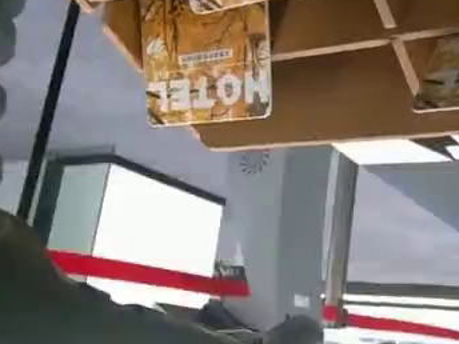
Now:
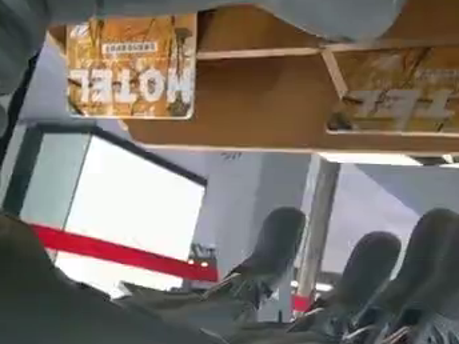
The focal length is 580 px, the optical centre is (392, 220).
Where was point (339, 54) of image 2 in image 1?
[409, 42]
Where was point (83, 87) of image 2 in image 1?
[162, 98]
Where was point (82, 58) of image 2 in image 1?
[159, 71]
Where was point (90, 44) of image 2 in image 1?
[166, 57]
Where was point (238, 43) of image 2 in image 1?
[310, 42]
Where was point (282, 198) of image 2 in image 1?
[303, 209]
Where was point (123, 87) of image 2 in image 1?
[201, 94]
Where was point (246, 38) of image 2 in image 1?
[317, 36]
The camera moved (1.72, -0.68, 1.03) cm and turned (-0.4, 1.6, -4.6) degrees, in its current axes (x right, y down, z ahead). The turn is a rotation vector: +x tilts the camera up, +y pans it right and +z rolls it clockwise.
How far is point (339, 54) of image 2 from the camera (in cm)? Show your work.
Same point in image 1: (409, 42)
Lens distortion: small
Corrected for the turn = (409, 42) rotated by (0.4, -1.6, 4.6) degrees = (407, 39)
Parallax in x = 407 − 339 = 68 px
Pixels from centre = 407 − 392 = 15 px
Depth = (focal length × move right − pixels from centre × move ahead) / parallax = (580 × 1.72 − 15 × 1.03) / 68 = (997.6 − 15.45) / 68 = 982.15 / 68 = 14.4 cm
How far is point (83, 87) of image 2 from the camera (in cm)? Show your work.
Same point in image 1: (162, 98)
Lens distortion: small
Corrected for the turn = (162, 98) rotated by (0.4, -1.6, 4.6) degrees = (154, 73)
Parallax in x = 154 − 83 = 71 px
Pixels from centre = 154 − 392 = -238 px
Depth = (focal length × move right − pixels from centre × move ahead) / parallax = (580 × 1.72 − (-238) × 1.03) / 71 = (997.6 − (-245.14)) / 71 = 1242.74 / 71 = 17.5 cm
